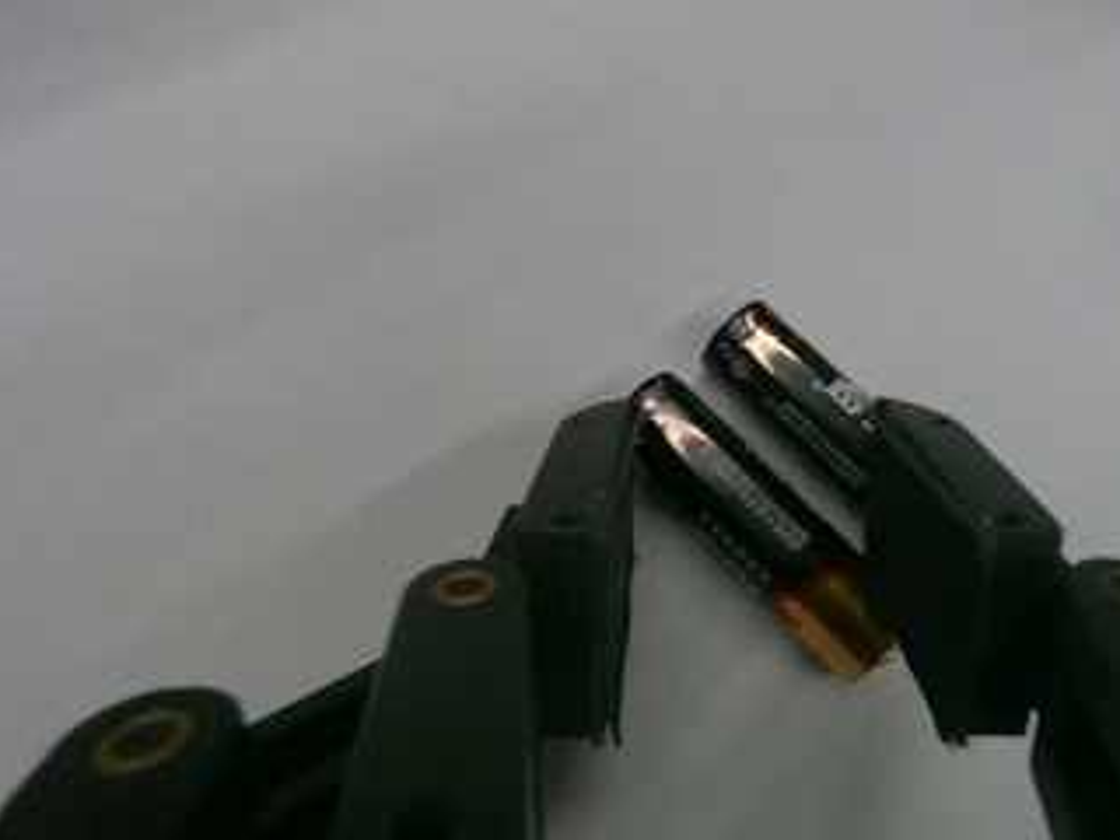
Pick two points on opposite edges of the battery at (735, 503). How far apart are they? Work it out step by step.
Actual size ~ 4.8 cm
Endpoints: (635, 403), (890, 657)
Size in the image = sqrt((890 - 635)**2 + (657 - 403)**2) = 360 px
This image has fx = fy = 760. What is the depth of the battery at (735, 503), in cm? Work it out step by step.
Distance from the camera = focal length * actual size / size in the image = 760 * 4.8 / 360 = 10.1 cm
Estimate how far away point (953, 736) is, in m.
0.075
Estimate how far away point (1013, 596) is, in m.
0.070
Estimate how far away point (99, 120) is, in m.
0.126
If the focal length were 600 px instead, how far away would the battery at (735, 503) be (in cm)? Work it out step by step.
Distance from the camera = focal length * actual size / size in the image = 600 * 4.8 / 360 = 8.0 cm
